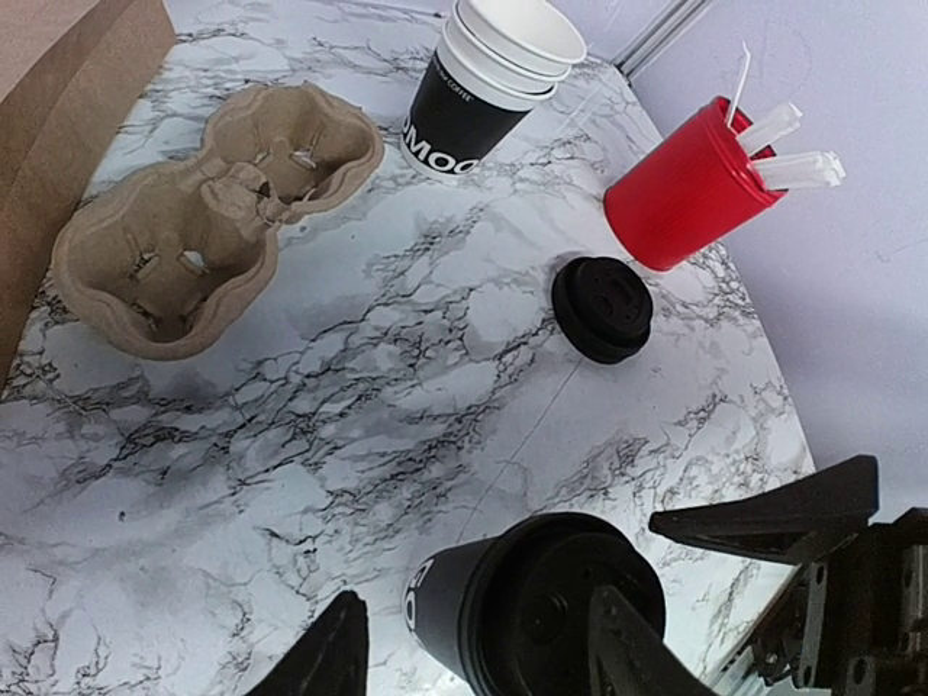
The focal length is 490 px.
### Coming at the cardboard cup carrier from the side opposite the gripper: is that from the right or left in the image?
left

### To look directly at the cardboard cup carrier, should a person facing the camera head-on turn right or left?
right

